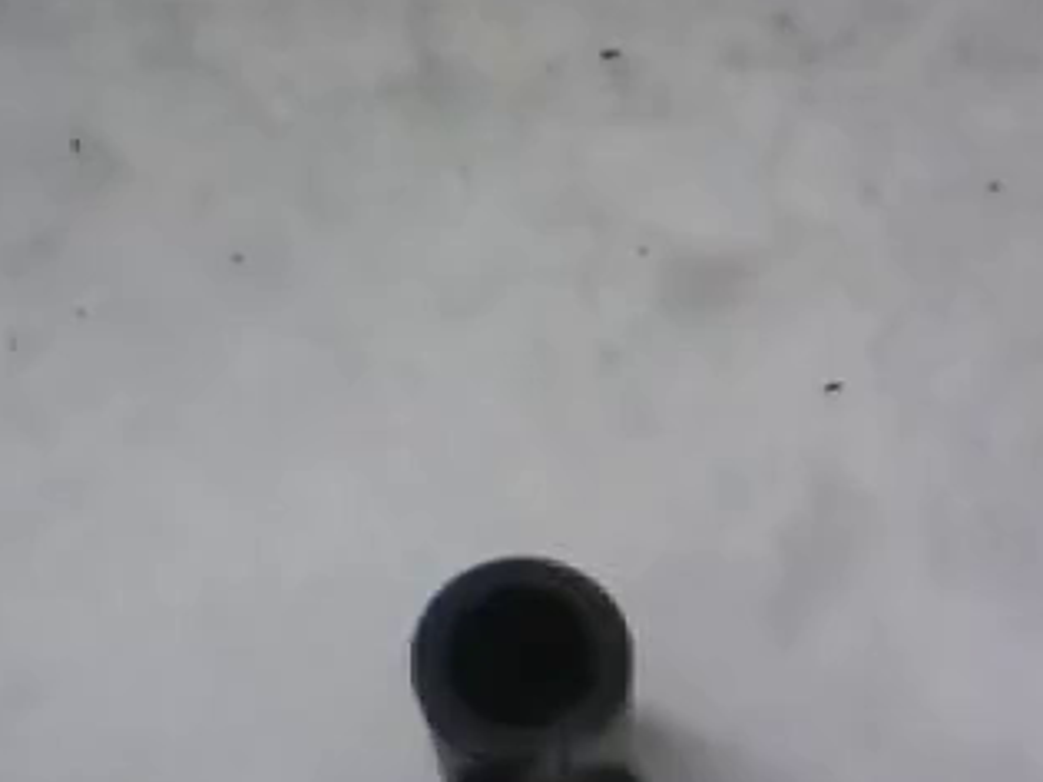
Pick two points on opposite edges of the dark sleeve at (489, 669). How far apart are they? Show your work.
Real span ≈ 1.8 cm
Opposite edges: (415, 694), (626, 624)
Apparent span = sqrt((626 - 415)^2 + (694 - 624)^2) = 222 px
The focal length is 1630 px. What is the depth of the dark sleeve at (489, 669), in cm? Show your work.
Distance = focal length * real span / apparent span = 1630 * 1.8 / 222 = 13.2 cm
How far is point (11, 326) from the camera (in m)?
0.18
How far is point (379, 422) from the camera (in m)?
0.17
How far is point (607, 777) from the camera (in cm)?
11.5
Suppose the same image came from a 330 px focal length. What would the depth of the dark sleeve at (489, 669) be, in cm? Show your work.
Distance = focal length * real span / apparent span = 330 * 1.8 / 222 = 2.7 cm
